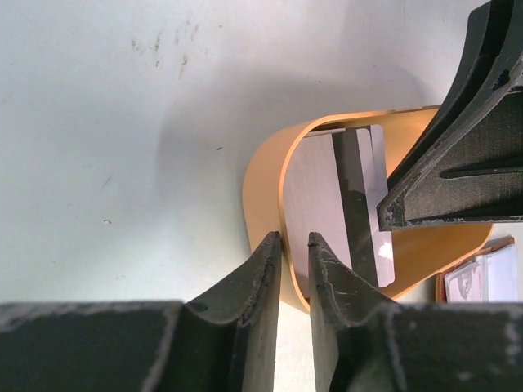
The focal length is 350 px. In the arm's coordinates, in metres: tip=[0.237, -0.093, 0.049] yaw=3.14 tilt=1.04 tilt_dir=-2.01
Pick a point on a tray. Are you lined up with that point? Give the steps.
Tray: pixel (264, 188)
Going straight down, the gripper lands at: (246, 232)
Offset right in the picture: about -0.007 m, ignoring height (the point only appears right of the landing spot because of the viewpoint)
Offset up in the picture: about 0.022 m
Picture right, in the arm's axes = (cos(yaw), sin(yaw)) = (cos(3.14), sin(3.14)) = (-1.000, 0.002)
Picture up, in the arm's axes = (-sin(yaw), cos(yaw)) = (-0.002, -1.000)
Move = offset right * picture right + offset up * picture up = -0.007 * (-1.000, 0.002) + 0.022 * (-0.002, -1.000) = (0.007, -0.022) m
Target = tip + move = (0.237, -0.093) + (0.007, -0.022) = (0.244, -0.115) m
Distance to move = sqrt(0.007^2 + (-0.022)^2) = 0.023 m
Lined up (within 0.02 m)? 0.023 >= 0.02, so no
